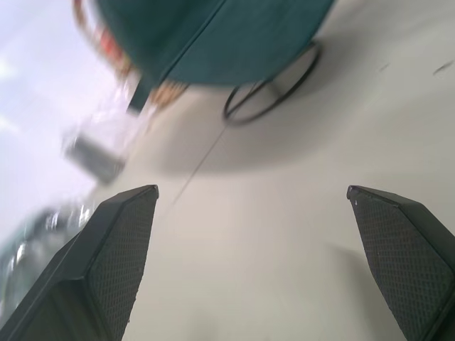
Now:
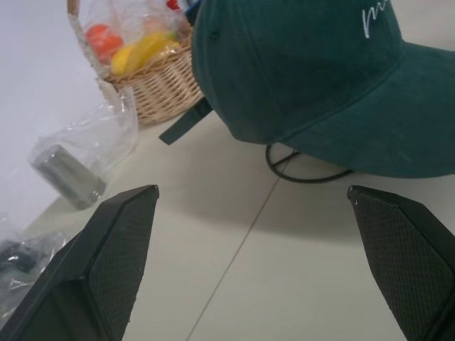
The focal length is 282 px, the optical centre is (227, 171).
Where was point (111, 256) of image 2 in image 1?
on the gripper
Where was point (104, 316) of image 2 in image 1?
on the gripper
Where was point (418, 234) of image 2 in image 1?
on the gripper
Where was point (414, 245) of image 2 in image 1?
on the gripper
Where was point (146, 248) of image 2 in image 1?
on the gripper
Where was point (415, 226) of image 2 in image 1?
on the gripper
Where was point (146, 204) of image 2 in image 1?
on the gripper
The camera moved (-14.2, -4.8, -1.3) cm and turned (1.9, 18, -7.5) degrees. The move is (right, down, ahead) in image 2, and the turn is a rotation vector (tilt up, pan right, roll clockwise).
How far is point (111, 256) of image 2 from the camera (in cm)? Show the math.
Same point in image 1: it moves with the camera, so can't triangulate
Estimated depth ≈ 6.5 cm
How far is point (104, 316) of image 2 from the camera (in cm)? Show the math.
Same point in image 1: it moves with the camera, so can't triangulate
Estimated depth ≈ 6.1 cm
